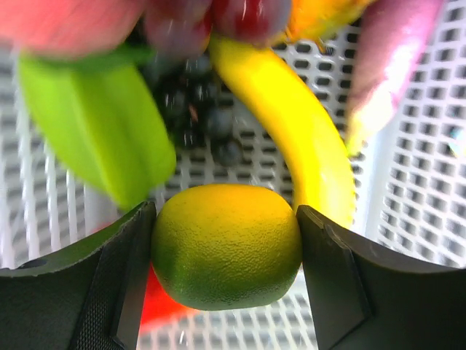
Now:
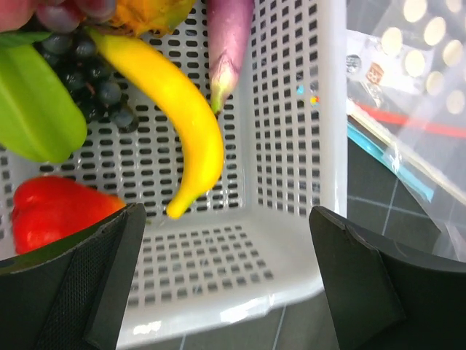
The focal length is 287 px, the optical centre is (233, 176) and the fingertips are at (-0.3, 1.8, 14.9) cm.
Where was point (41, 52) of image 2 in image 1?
[143, 73]
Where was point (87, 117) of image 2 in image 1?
[179, 145]
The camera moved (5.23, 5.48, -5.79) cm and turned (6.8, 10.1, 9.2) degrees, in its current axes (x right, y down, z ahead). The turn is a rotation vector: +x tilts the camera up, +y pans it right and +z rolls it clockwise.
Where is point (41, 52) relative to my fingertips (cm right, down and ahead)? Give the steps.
Same point in image 1: (143, 73)
Lens distortion: small
Without the rotation = (143, 73) rotated by (-6.8, -10.1, -9.2) degrees = (74, 124)
Disparity in y = 124 - 52 = 72 px
Pixels from centre = 124 - 176 = -52 px
Depth = (focal length * move down - pixels from centre * move ahead) / disparity = (287 * 5.48 - (-52) * (-5.79)) / 72 = (1572.76 - 301.08) / 72 = 1271.68 / 72 = 17.7 cm
Right of the camera ~ -12.1 cm
Down from the camera ~ -7.7 cm
Offset = (right, down, depth) - fingertips = (-12.1, -7.7, 17.7) - (-0.3, 1.8, 14.9) = (-11.8, -9.5, 2.8) cm
Between the fingers? no
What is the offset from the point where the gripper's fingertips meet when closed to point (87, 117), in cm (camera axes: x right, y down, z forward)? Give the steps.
Same point in image 1: (179, 145)
Lens distortion: small
Without the rotation = (179, 145) rotated by (-6.8, -10.1, -9.2) degrees = (123, 192)
Disparity in y = 192 - 117 = 75 px
Pixels from centre = 192 - 176 = 16 px
Depth = (focal length * move down - pixels from centre * move ahead) / disparity = (287 * 5.48 - 16 * (-5.79)) / 75 = (1572.76 - (-92.64)) / 75 = 1665.4 / 75 = 22.2 cm
Right of the camera ~ -11.5 cm
Down from the camera ~ -4.6 cm
Offset = (right, down, depth) - fingertips = (-11.5, -4.6, 22.2) - (-0.3, 1.8, 14.9) = (-11.2, -6.4, 7.3) cm
Between the fingers? no
